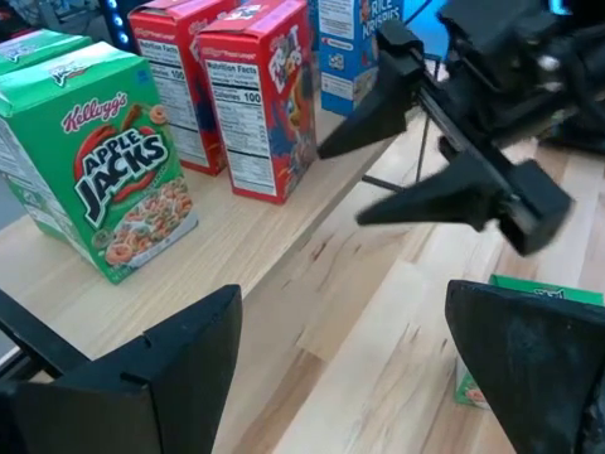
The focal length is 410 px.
Compared with the green cereal box located at <44, 44>, which side is the blue box located at <353, 71> on in the image, left or right?

right

To line up sideways with the red cereal box located at <168, 20>, should the gripper move to the left or to the right?

left

depth check: moving the blue box located at <353, 71> to the green cereal box located at <44, 44>, does it go closer to the camera or farther from it?

closer

